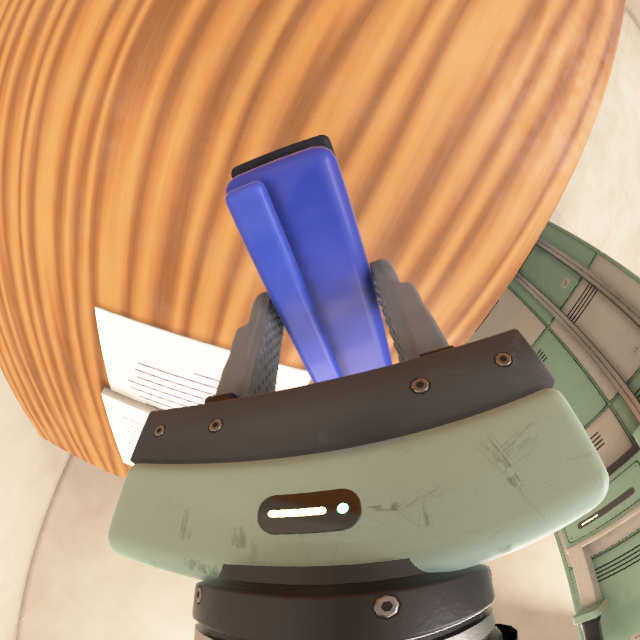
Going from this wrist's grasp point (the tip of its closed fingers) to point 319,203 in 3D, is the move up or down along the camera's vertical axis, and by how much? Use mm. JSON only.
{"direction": "up", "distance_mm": 33}

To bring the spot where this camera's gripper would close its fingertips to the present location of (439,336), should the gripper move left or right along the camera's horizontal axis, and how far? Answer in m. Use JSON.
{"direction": "right", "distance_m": 0.035}

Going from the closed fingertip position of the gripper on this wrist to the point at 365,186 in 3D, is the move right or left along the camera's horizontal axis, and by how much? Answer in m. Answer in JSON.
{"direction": "right", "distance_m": 0.037}

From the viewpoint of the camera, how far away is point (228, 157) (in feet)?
0.676

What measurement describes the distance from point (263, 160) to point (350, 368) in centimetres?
12.6

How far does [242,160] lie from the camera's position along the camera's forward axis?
209mm

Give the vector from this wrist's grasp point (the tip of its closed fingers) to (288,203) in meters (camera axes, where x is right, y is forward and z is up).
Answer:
(-0.016, -0.040, 0.034)

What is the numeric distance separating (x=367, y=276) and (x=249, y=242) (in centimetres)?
5.8

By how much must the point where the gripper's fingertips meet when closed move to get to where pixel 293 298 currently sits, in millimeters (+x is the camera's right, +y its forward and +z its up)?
(-15, -23, -5)

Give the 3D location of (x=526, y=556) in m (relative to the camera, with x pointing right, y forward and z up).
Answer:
(1.604, 1.219, -1.837)

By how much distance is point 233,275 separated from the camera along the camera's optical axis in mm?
272

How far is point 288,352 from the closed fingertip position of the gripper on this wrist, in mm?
190

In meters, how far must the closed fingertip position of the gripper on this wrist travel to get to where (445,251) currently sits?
0.172

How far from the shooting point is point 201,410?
7.1 cm

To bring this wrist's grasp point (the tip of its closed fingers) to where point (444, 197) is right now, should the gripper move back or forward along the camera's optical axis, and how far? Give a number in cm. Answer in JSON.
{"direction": "forward", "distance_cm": 7.6}

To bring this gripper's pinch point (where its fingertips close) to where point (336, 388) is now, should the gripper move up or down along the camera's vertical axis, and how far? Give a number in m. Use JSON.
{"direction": "down", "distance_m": 0.031}

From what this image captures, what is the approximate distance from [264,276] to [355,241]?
0.143 ft

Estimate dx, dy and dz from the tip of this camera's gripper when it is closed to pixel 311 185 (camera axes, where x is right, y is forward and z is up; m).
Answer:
(-0.006, -0.044, 0.040)

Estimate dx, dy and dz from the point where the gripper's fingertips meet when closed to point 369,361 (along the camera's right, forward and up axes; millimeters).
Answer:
(26, 12, -40)

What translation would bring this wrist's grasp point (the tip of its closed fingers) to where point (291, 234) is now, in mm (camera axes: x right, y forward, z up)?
(-15, -32, 22)
